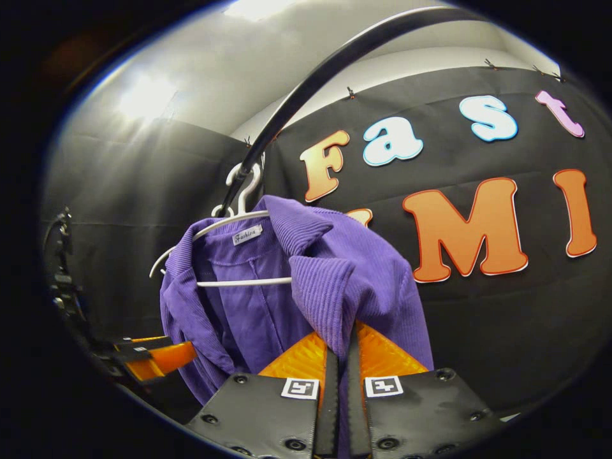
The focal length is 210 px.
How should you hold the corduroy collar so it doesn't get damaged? Grip the fabric firmly enough that it doesn't slip, but move slowly so it isn't stretched or pulled off its support.
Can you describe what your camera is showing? A purple garment with a ribbed collar is on a white hanger by a curved black bar, with gripper jaws in front of it and big colourful letters on a black backdrop behind.
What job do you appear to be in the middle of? I seem to be handling a garment on a hanger, either hanging it up or taking it down.
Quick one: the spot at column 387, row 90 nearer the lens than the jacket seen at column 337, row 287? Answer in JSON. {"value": false}
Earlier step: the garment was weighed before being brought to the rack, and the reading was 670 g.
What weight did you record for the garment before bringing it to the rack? The recorded weight was 670 g.
